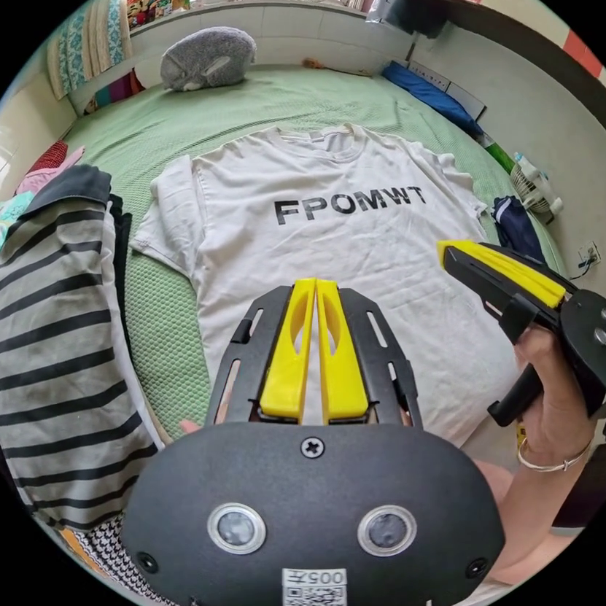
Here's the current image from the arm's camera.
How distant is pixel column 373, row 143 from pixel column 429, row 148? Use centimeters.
about 22.0cm
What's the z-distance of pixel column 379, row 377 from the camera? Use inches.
about 2.8in
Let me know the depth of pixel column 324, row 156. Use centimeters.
about 32.0cm
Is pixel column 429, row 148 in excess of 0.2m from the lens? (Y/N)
Y
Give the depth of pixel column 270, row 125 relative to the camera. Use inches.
about 14.5in
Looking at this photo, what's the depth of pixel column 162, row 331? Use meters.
about 0.223m
